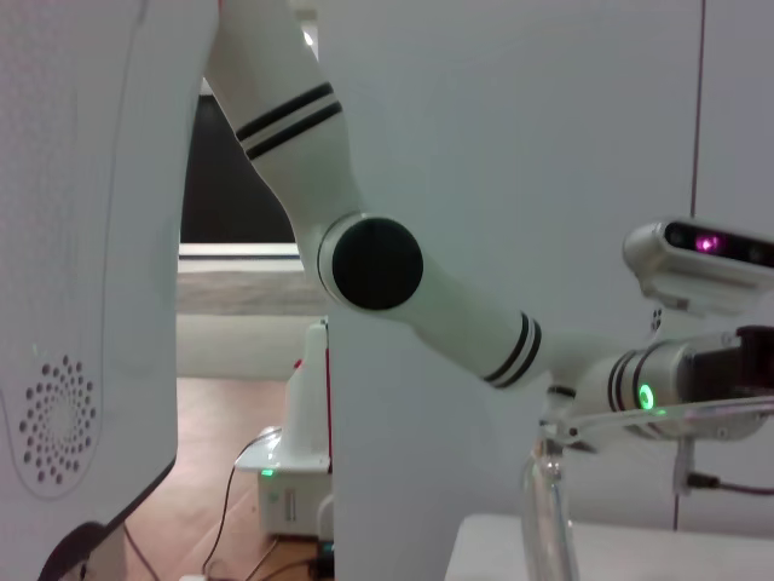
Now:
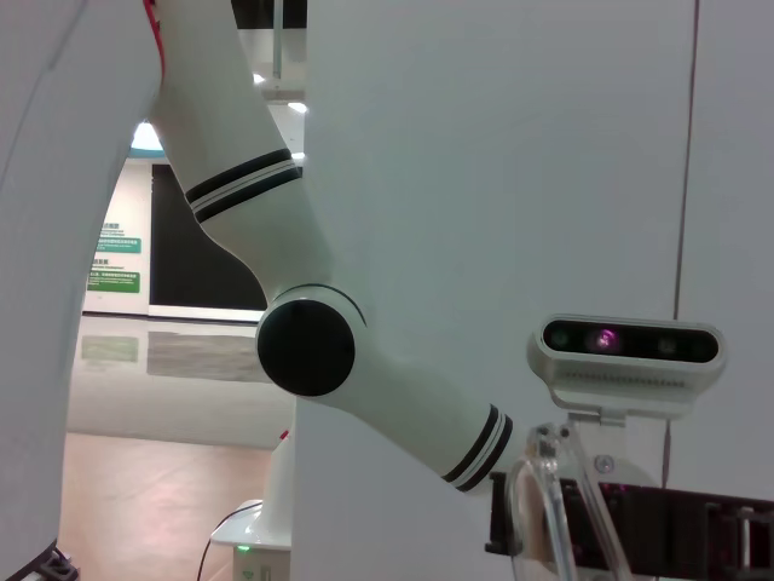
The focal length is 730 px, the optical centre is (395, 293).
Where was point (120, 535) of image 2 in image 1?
hidden
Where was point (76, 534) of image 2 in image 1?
hidden
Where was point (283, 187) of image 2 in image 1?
[329, 120]
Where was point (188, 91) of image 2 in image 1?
[236, 32]
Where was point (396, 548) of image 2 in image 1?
[431, 455]
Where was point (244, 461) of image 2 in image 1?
[256, 392]
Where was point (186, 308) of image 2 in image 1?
[182, 247]
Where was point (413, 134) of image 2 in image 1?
[424, 58]
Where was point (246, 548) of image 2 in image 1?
[270, 473]
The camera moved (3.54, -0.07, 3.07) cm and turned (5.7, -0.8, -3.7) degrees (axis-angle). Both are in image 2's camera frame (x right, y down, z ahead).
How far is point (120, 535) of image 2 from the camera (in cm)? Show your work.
In image 1: hidden, so can't triangulate
Depth by eye ≈ 236.0 cm
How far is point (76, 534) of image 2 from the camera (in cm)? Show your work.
In image 1: hidden, so can't triangulate
Depth by eye ≈ 235.6 cm
